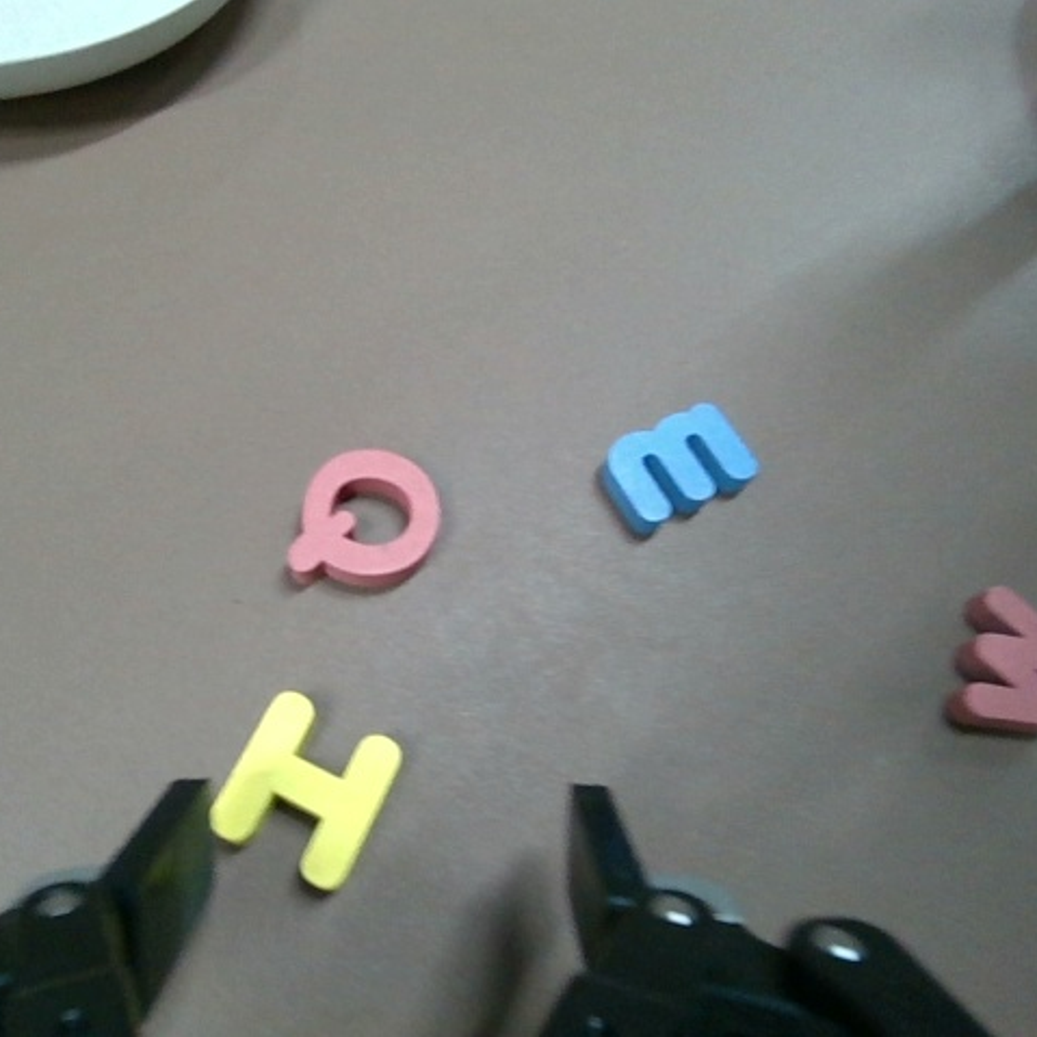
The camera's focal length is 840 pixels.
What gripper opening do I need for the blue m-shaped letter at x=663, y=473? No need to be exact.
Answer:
Looks like 2 centimetres.
